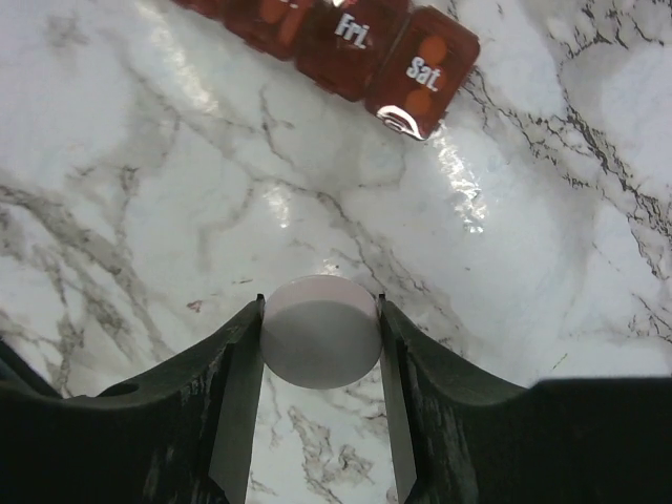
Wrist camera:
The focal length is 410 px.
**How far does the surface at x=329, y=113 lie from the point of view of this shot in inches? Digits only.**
7

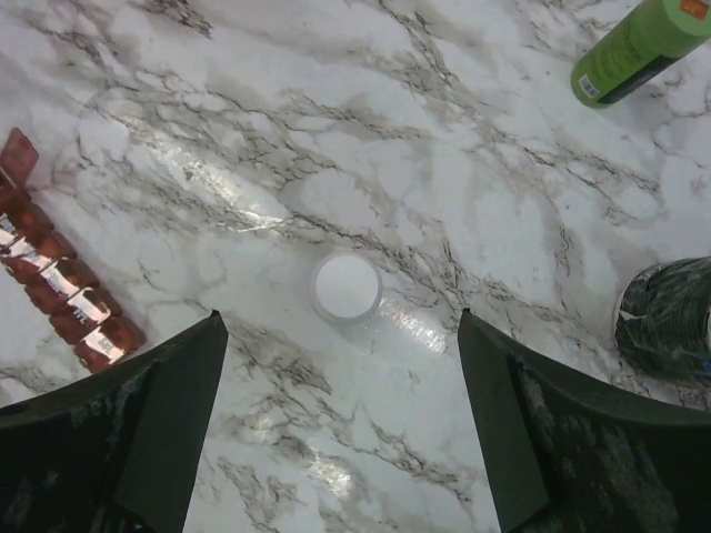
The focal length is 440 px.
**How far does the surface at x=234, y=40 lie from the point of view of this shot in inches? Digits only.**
14

